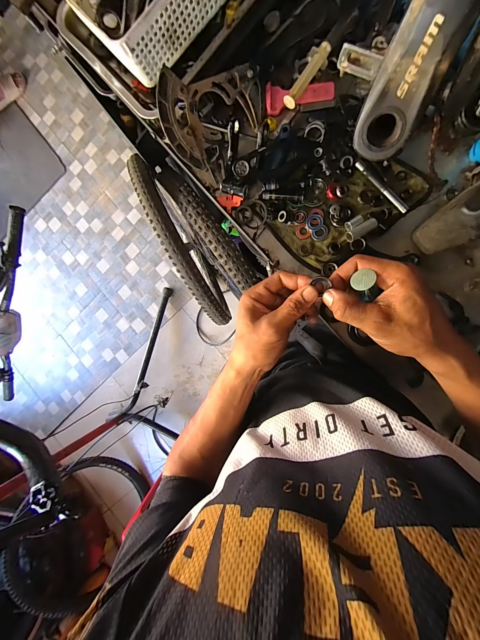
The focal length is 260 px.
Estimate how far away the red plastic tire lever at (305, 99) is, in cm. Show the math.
Edge pixels: (265, 99), (334, 98)
Real size across the view ≈ 12.5 cm
Size in the image = √((334 - 265)² + (99 - 98)²) = 69 px
Depth = focal length · real size / size in the image = 260 · 12.5 / 69 = 47.1 cm
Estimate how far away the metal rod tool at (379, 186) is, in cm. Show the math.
Edge pixels: (357, 161), (407, 212)
Real size across the view ≈ 12.6 cm
Size in the image = √((407 - 357)² + (212 - 161)²) = 71 px
Depth = focal length · real size / size in the image = 260 · 12.6 / 71 = 46.1 cm
